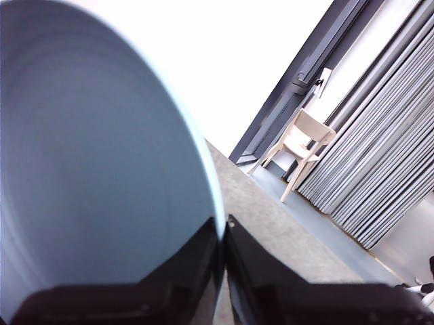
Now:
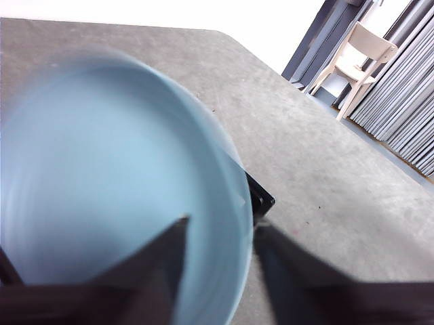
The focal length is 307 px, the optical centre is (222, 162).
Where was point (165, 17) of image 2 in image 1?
hidden
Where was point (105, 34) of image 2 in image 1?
hidden
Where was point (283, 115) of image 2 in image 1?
[225, 196]
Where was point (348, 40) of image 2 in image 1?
[294, 123]
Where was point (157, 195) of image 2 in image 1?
hidden
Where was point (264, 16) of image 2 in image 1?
[216, 104]
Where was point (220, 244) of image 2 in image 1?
out of view
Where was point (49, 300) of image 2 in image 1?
on the gripper
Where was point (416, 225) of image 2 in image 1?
hidden
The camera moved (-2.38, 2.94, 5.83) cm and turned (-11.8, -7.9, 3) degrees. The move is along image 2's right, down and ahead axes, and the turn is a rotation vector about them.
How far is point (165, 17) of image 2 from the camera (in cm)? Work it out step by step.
Match in image 1: hidden, so can't triangulate
Depth by eye ≈ 71.3 cm
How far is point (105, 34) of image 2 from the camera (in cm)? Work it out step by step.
Match in image 1: hidden, so can't triangulate
Depth by eye ≈ 57.8 cm
